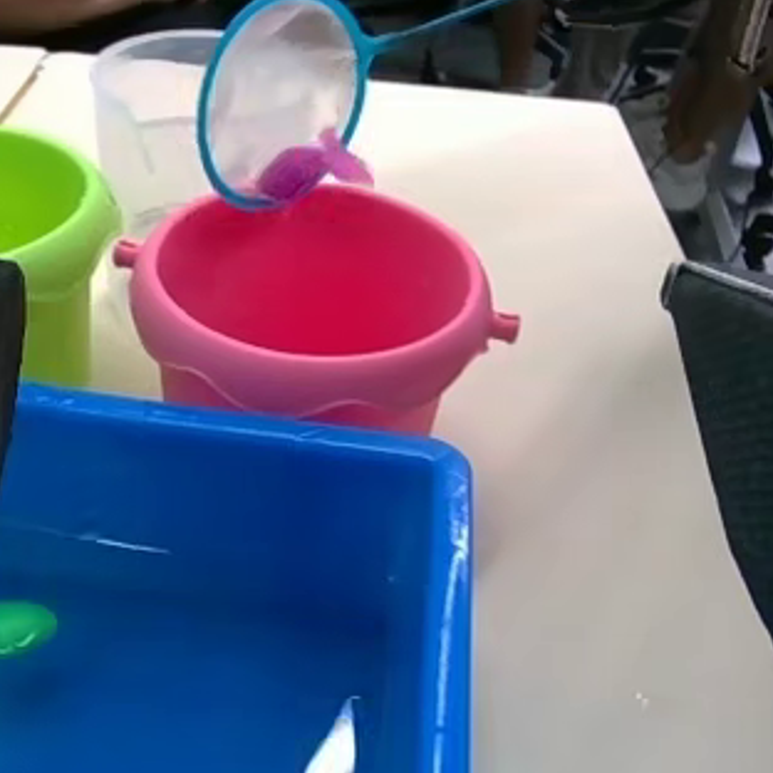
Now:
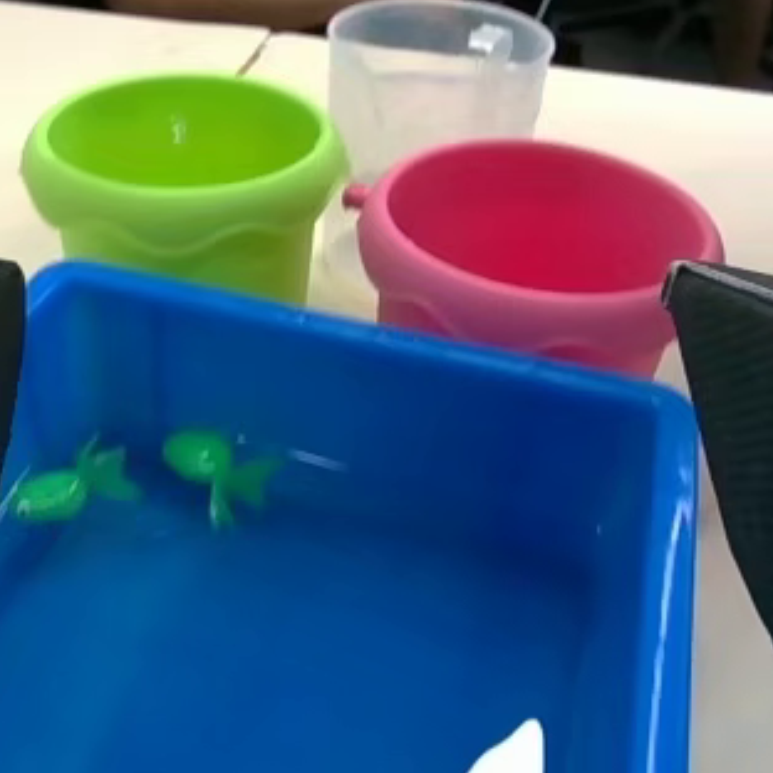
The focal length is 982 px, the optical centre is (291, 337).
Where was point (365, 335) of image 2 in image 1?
[140, 414]
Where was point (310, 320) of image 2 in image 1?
[80, 403]
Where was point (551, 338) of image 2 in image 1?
[326, 402]
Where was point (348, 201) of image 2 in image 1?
[118, 259]
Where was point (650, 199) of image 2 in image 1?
[418, 240]
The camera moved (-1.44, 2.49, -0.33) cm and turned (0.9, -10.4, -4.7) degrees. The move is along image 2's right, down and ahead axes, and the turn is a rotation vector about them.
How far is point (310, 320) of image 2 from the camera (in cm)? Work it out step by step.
In image 1: (80, 403)
Lens distortion: small
With the camera's turn undone = (80, 403) rotated by (-0.9, 10.4, 4.7) degrees = (256, 407)
Shift in y = 407 - 320 = 87 px
Pixels from centre = 407 - 337 = 70 px
Depth = (focal length * move down - pixels from centre * move ahead) / shift = (982 * 2.49 - 70 * (-0.33)) / 87 = (2445.18 - (-23.1)) / 87 = 2468.28 / 87 = 28.4 cm
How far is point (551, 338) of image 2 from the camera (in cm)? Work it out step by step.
In image 1: (326, 402)
Lens distortion: small
With the camera's turn undone = (326, 402) rotated by (-0.9, 10.4, 4.7) degrees = (501, 429)
Shift in y = 429 - 338 = 91 px
Pixels from centre = 429 - 337 = 92 px
Depth = (focal length * move down - pixels from centre * move ahead) / shift = (982 * 2.49 - 92 * (-0.33)) / 91 = (2445.18 - (-30.36)) / 91 = 2475.54 / 91 = 27.2 cm
